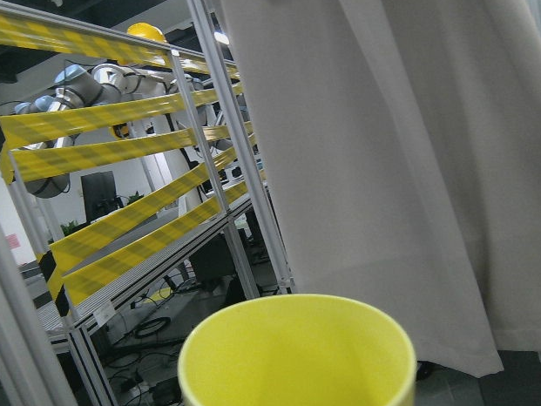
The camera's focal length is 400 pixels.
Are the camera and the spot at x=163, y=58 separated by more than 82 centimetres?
Yes.

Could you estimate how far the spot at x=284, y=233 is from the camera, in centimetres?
88

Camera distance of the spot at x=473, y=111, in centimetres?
68

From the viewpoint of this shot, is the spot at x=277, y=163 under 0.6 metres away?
No.

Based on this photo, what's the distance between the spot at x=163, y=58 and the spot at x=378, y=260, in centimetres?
163

